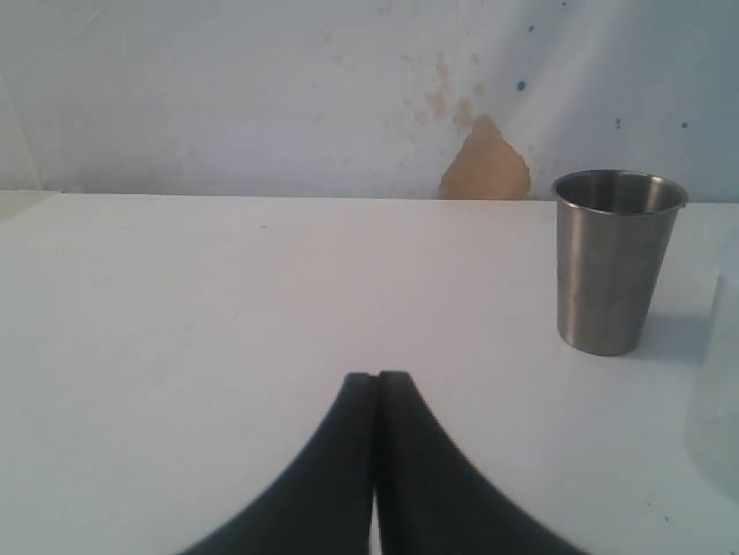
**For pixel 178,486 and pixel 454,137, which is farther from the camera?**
pixel 454,137

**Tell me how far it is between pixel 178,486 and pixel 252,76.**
49.9 cm

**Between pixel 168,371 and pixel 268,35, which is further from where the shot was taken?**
pixel 268,35

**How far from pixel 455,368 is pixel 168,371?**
21.7 cm

